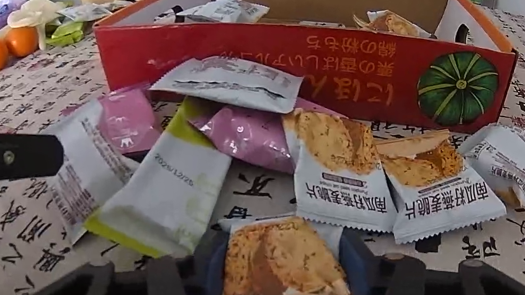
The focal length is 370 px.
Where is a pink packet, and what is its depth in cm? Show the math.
Position in the image: (249, 135)
Endpoints: (238, 159), (249, 109)
Size in pixels = sqrt((249 - 238)**2 + (159 - 109)**2) = 51 px
Physical size ~ 2.9 cm
Depth = focal length * physical size / size in pixels = 370 * 2.9 / 51 = 21.0 cm
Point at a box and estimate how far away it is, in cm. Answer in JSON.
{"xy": [368, 75], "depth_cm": 23.7}
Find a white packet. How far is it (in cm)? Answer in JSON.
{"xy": [226, 80], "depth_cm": 21.3}
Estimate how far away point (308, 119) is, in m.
0.192
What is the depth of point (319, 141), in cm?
18.6
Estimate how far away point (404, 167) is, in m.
0.198
